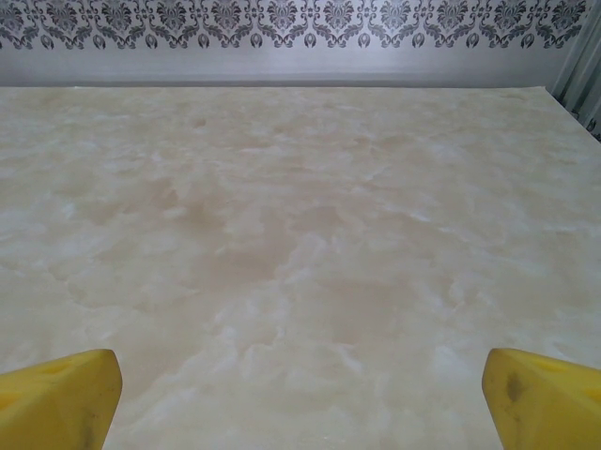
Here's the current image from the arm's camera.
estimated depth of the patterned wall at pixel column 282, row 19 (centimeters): 39.4
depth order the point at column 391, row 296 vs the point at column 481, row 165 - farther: point at column 481, row 165
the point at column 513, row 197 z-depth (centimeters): 28.0
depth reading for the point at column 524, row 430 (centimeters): 7.9
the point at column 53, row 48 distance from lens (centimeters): 41.9
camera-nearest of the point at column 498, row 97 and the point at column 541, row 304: point at column 541, row 304
